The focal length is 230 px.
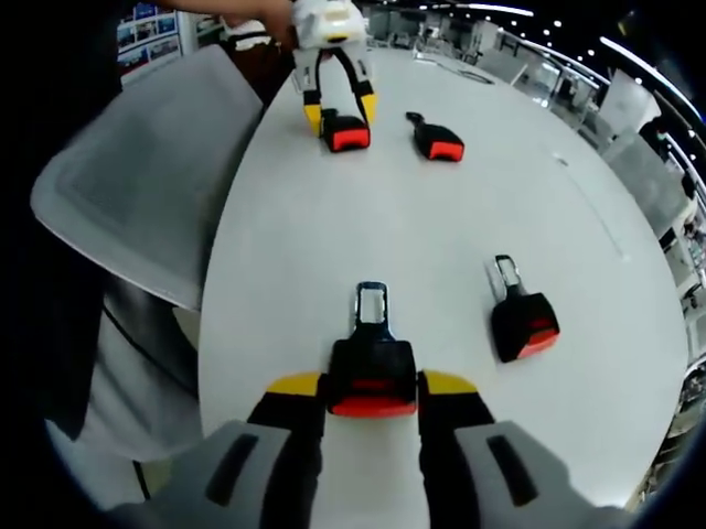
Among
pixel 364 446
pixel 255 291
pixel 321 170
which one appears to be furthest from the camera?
pixel 321 170

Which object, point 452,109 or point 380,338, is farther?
point 452,109

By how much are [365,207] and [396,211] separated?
2.8 centimetres

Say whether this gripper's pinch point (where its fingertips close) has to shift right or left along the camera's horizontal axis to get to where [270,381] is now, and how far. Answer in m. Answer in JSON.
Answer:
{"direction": "left", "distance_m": 0.062}

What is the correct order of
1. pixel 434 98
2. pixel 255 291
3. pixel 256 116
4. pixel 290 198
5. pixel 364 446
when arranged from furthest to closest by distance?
pixel 434 98 → pixel 256 116 → pixel 290 198 → pixel 255 291 → pixel 364 446

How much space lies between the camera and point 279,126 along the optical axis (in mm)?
299

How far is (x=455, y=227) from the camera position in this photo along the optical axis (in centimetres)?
19.9

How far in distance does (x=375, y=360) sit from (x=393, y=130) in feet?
1.00

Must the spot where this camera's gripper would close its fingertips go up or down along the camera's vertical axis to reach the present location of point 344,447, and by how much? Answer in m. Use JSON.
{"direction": "down", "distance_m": 0.048}

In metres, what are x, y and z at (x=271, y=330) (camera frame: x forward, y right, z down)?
(0.149, -0.061, 0.042)

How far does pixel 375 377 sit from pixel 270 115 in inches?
16.95

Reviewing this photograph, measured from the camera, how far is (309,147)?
26.1 cm

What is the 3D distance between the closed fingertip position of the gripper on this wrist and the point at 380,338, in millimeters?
24

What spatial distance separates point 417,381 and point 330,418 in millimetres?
61

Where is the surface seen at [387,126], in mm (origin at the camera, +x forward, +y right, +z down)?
(297, 40, -213)

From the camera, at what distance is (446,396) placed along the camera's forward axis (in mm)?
78

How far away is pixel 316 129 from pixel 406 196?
161 mm

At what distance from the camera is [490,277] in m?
0.17

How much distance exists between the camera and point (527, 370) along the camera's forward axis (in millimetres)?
134

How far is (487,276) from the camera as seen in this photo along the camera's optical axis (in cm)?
17.5

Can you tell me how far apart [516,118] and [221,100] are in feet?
2.22

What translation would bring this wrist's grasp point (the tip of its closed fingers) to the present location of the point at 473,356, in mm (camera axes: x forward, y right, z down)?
(17, 75, -1)

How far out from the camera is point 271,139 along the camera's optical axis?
0.28m

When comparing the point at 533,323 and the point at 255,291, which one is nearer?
the point at 533,323

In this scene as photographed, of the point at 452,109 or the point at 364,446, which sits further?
the point at 452,109

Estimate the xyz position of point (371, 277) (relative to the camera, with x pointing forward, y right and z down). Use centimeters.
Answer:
(17.2, 0.8, 0.5)

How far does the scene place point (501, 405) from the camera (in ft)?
0.40
